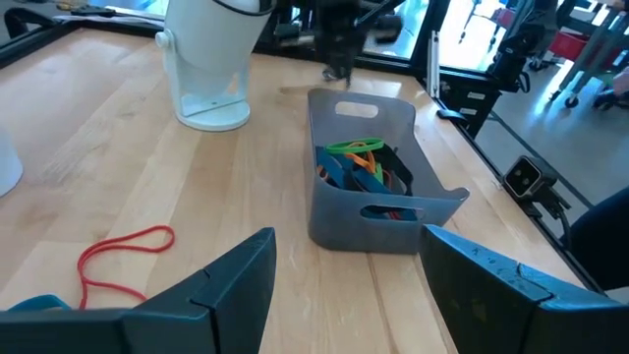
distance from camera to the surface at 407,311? 27.5cm
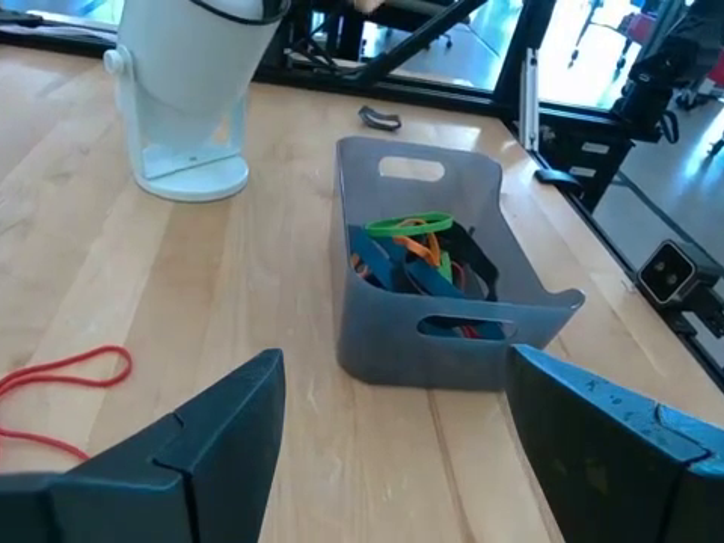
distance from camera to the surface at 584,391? 8.0cm
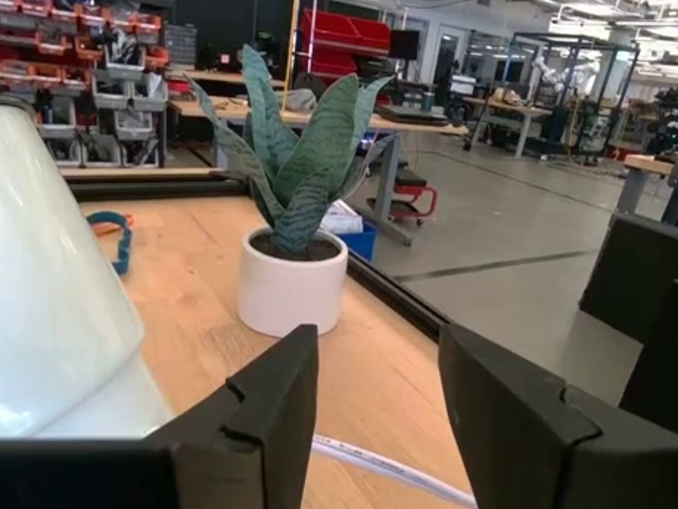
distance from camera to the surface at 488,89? 555.0cm
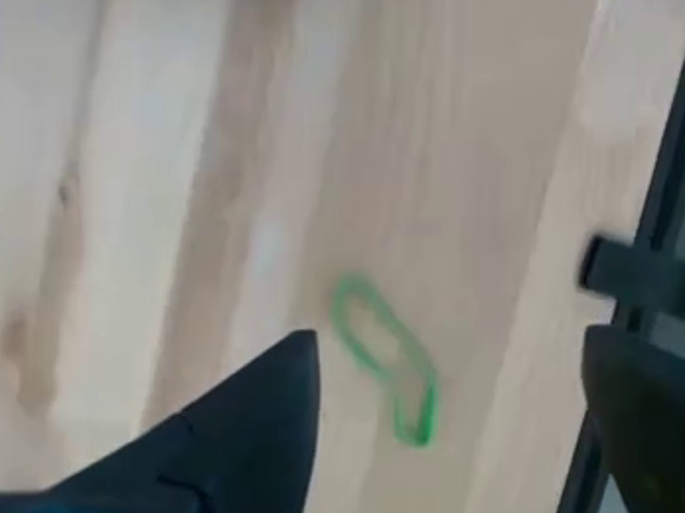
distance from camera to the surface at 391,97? 25.4cm
